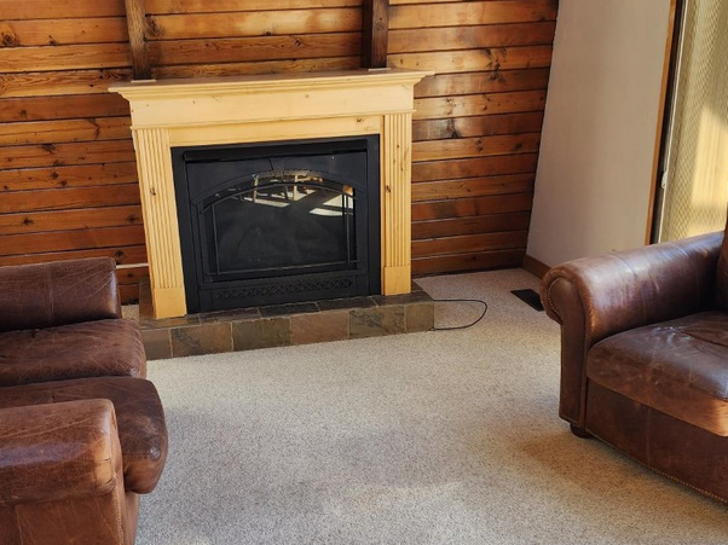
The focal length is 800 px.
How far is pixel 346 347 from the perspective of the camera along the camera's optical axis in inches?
148

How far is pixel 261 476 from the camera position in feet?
8.64

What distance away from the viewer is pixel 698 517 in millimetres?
2395

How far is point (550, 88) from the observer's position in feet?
14.5

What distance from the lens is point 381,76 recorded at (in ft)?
12.1

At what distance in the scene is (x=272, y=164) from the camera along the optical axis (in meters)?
3.75

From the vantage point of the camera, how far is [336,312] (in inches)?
150

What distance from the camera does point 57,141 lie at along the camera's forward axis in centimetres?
386

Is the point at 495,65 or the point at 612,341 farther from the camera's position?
the point at 495,65

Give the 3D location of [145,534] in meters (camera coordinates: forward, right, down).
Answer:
(2.31, -0.65, 0.79)

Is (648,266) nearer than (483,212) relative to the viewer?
Yes

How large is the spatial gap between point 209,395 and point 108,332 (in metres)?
0.71

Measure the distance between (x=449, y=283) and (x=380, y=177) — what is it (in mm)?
1011

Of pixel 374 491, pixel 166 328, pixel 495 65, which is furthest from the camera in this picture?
pixel 495 65

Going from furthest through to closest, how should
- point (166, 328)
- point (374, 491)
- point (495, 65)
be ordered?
point (495, 65) → point (166, 328) → point (374, 491)

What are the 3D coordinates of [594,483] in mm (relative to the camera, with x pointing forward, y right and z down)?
(2586, 737, 682)

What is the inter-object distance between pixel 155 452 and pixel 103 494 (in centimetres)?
22

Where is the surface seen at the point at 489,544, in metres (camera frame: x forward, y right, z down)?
(2.27, 0.36, 0.78)

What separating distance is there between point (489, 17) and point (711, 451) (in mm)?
2580

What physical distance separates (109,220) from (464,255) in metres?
2.06

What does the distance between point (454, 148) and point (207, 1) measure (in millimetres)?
1522

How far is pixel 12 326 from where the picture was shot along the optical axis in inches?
109

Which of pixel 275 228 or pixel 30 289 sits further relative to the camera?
pixel 275 228
